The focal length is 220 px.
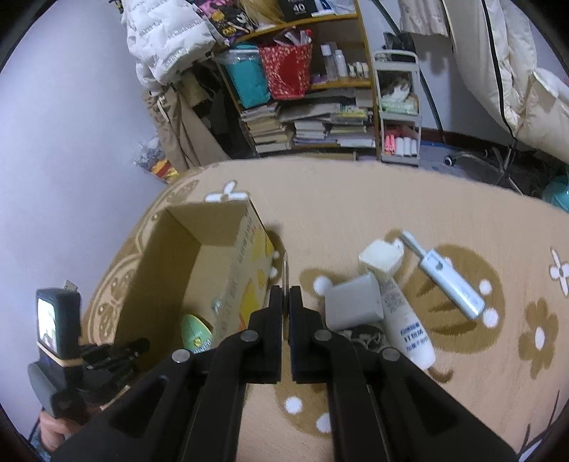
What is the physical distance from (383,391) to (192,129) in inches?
48.79

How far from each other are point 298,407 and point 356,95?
1.091 metres

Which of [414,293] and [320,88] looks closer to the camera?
[414,293]

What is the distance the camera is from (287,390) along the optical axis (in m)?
0.212

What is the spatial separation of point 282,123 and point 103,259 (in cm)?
126.0

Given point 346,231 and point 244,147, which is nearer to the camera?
point 346,231

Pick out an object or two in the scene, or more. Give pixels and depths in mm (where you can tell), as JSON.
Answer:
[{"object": "beige patterned rug", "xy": [356, 213], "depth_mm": 331}, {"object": "thin flat disc", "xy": [285, 274]}]

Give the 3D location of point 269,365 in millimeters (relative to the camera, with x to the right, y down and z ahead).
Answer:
(-5, 47, 70)

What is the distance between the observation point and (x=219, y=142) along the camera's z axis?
3.790ft

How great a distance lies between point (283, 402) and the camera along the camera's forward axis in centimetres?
20.4

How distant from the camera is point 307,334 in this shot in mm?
83

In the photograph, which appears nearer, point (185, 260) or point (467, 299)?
point (467, 299)

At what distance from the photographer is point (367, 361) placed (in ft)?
0.219

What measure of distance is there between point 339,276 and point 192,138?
111.4 cm

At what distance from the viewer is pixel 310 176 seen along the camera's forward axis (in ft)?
1.365

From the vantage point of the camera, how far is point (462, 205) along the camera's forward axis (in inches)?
10.93

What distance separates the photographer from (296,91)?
765mm

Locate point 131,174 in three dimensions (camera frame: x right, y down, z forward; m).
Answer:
(-0.893, -0.363, 1.027)
